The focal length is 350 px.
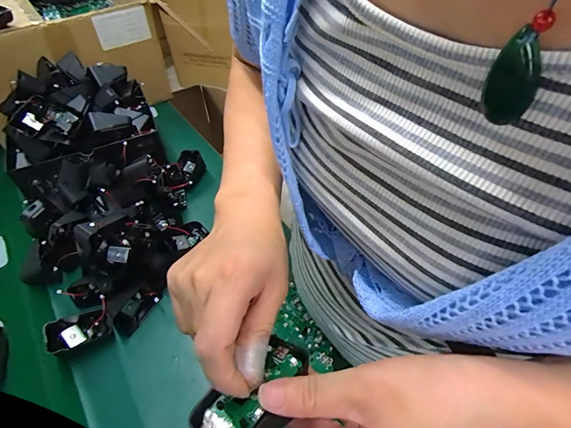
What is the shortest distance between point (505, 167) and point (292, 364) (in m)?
0.154

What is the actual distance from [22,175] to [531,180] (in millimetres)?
657

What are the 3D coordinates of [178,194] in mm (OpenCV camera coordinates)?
(-184, -34, 595)

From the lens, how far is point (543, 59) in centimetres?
11.6

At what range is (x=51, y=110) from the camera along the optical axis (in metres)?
0.560

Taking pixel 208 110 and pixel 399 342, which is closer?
pixel 399 342

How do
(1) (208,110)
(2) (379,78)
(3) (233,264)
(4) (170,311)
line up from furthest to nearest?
(1) (208,110)
(4) (170,311)
(3) (233,264)
(2) (379,78)

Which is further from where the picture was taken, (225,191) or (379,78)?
(225,191)

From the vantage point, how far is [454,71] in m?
0.140

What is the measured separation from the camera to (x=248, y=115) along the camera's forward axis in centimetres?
30.3

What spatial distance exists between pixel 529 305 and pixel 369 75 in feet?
0.398

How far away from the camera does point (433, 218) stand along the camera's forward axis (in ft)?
0.575

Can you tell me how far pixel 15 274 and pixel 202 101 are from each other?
911mm

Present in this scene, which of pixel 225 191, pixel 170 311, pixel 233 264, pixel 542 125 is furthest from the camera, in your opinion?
pixel 170 311

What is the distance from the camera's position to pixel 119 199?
1.706ft

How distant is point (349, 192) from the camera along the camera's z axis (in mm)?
207

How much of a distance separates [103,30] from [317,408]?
30.06 inches

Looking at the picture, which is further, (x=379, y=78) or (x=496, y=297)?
(x=379, y=78)

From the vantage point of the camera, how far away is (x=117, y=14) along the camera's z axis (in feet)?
2.202

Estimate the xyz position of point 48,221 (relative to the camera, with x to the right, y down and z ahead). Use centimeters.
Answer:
(-36.6, 1.1, 53.2)

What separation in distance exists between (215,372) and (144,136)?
53.3 cm

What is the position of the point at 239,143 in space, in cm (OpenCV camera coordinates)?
(-3.9, -6.0, 29.3)

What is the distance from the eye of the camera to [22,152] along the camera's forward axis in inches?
23.00
